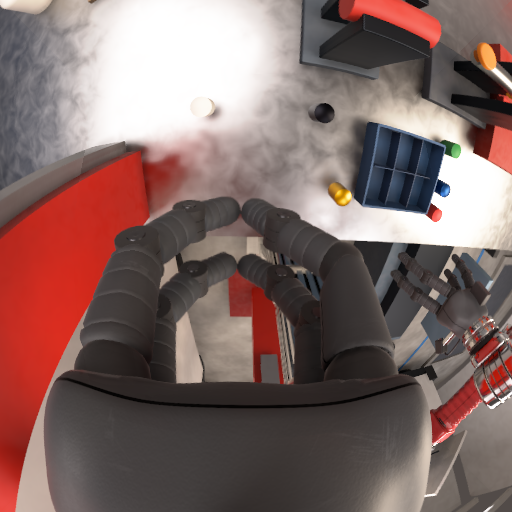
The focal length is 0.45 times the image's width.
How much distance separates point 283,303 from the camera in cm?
11.6

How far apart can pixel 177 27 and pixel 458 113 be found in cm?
72.6

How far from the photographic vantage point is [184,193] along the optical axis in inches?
21.31

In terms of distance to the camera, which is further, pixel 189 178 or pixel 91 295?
pixel 189 178

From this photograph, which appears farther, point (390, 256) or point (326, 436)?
point (390, 256)

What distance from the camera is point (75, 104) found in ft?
1.215

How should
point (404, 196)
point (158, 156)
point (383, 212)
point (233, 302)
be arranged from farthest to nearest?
point (233, 302) → point (383, 212) → point (404, 196) → point (158, 156)

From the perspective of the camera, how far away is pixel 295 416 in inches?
1.11

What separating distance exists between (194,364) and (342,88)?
215.8 cm

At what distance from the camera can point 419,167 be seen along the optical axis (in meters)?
0.498

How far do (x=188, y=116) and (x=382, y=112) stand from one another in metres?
0.455

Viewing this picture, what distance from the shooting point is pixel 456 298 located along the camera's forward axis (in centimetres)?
23.8

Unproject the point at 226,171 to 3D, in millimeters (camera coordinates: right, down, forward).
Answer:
(-69, -197, 515)

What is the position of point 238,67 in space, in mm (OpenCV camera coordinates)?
(-37, -398, 376)

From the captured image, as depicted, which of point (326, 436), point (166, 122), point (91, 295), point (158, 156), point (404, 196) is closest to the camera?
point (326, 436)

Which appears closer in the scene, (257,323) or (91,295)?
(91,295)

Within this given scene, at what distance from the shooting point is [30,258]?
18.2cm

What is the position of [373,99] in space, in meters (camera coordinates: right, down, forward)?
(0.276, -0.367, 0.409)

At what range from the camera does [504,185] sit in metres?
0.499

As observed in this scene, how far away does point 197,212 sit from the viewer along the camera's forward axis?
10.0 centimetres

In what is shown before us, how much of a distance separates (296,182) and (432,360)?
473.2 cm

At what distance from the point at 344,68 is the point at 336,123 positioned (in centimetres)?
13.5

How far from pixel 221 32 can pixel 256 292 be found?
1674 mm
